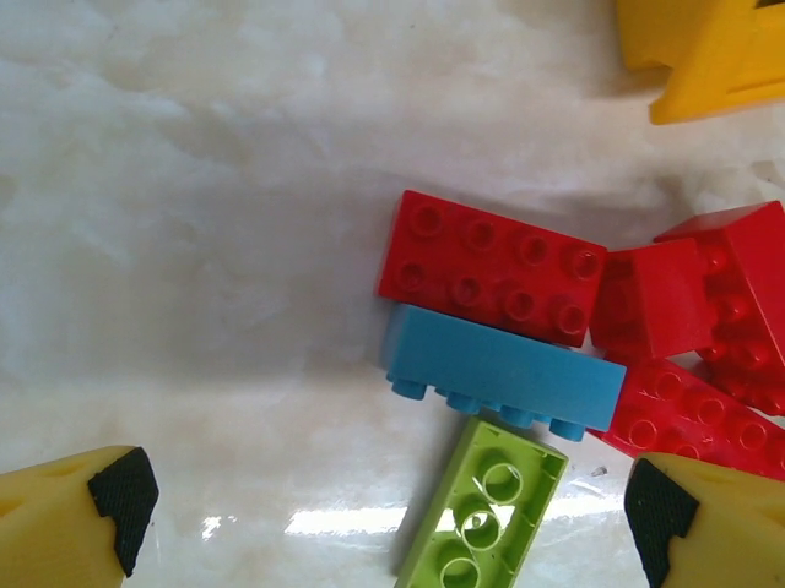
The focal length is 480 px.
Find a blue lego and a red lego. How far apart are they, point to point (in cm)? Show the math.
Blue lego: pixel (503, 374), depth: about 12.8 cm
Red lego: pixel (491, 282), depth: about 14.0 cm
Gap across the image: about 2.5 cm
Depth gap = 14.0 - 12.8 = 1.2 cm
Distance = sqrt(gap across the image^2 + depth gap^2) = sqrt(2.5^2 + 1.2^2) = 2.8 cm
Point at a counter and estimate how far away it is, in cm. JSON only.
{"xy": [184, 184], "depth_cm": 14.9}
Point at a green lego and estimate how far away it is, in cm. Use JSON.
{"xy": [485, 521], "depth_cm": 15.2}
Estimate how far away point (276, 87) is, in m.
0.152
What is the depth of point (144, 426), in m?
0.150
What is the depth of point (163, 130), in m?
0.148
